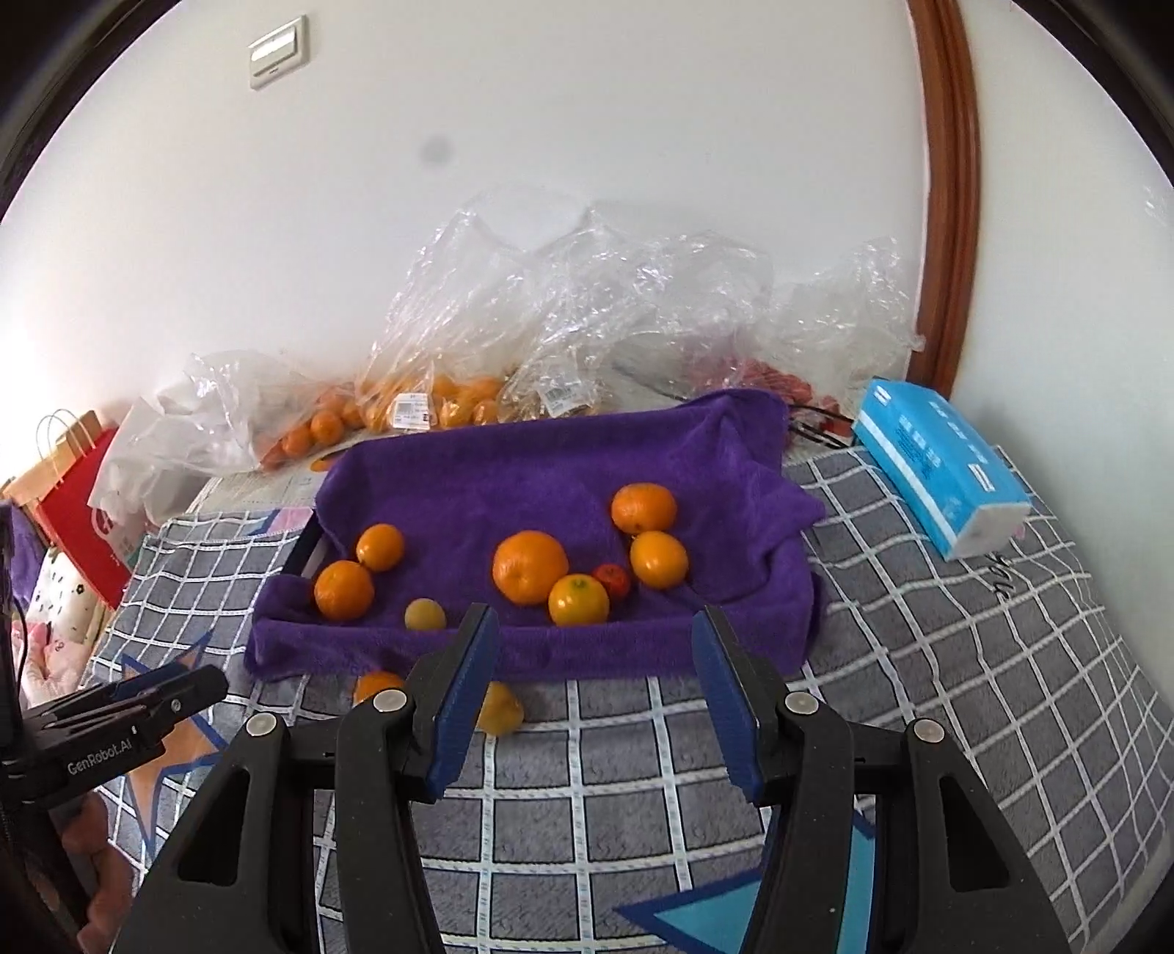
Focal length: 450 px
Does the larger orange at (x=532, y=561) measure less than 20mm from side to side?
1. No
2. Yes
1
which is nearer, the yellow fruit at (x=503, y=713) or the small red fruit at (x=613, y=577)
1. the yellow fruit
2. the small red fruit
1
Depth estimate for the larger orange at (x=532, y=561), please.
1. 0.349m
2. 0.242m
2
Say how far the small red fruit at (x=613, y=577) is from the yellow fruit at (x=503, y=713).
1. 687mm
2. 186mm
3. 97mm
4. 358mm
3
